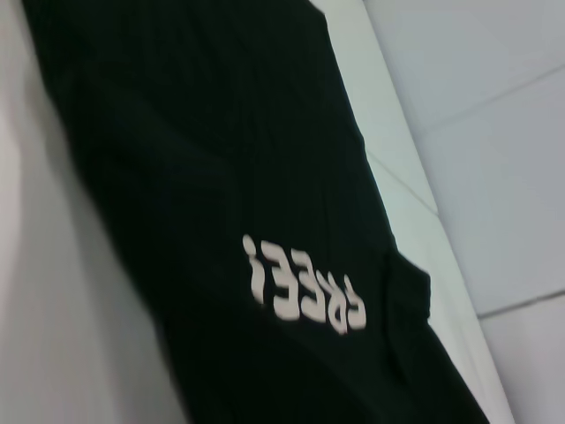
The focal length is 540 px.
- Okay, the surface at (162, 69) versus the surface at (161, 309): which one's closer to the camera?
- Measured from the camera, the closer of the surface at (162, 69) and the surface at (161, 309) is the surface at (161, 309).
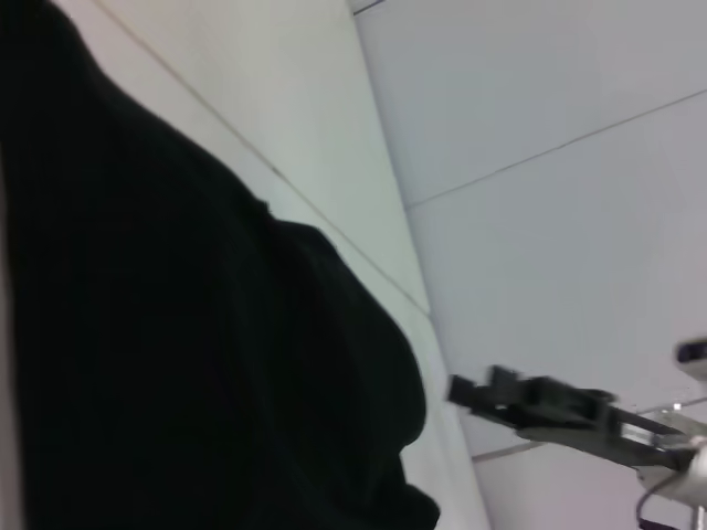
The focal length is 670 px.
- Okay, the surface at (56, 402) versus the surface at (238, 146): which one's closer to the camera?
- Measured from the camera, the closer of the surface at (56, 402) and the surface at (238, 146) is the surface at (56, 402).
